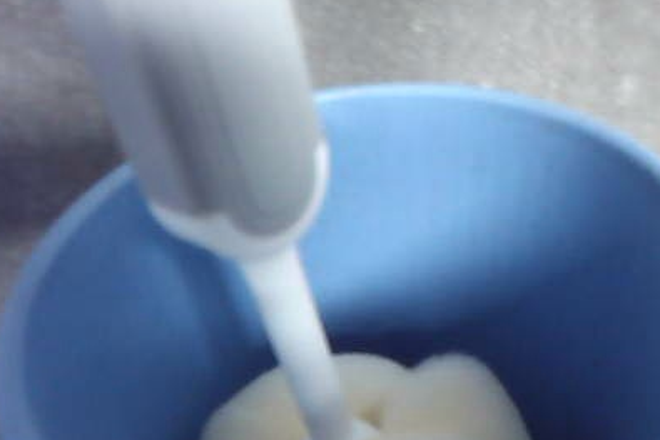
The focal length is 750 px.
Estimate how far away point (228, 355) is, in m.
0.12
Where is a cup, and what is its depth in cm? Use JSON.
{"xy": [580, 281], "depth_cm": 10.7}
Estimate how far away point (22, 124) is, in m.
0.14
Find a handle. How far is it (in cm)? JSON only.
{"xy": [187, 62], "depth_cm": 6.7}
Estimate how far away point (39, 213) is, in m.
0.15
